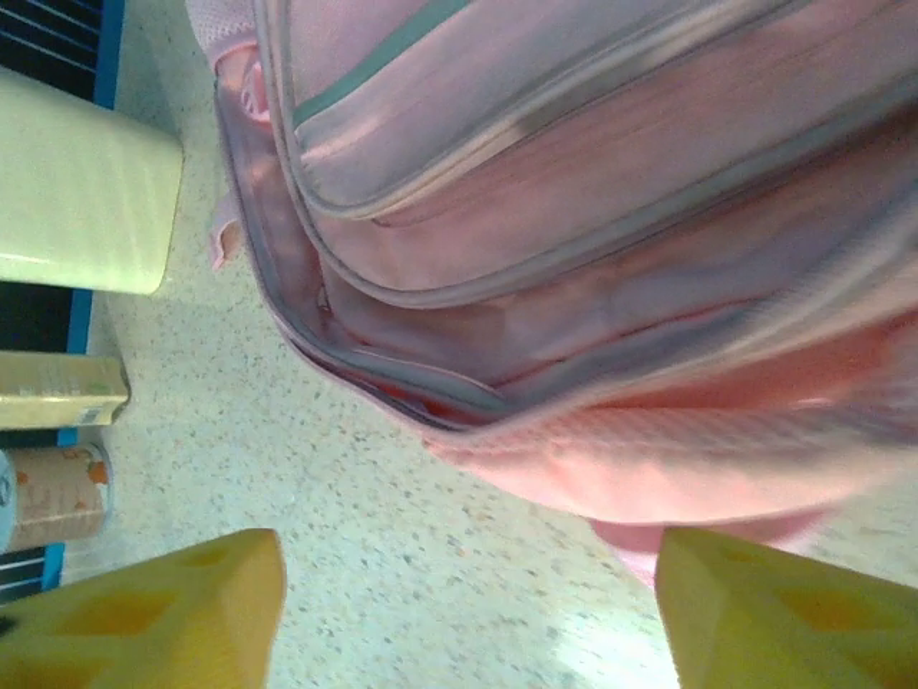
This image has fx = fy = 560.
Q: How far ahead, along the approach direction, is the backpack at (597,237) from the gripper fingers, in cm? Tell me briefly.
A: Estimated 8.0 centimetres.
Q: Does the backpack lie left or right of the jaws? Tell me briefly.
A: Easy: right.
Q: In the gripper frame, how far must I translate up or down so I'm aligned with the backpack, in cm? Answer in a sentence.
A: Shift 3.3 centimetres up to line up.
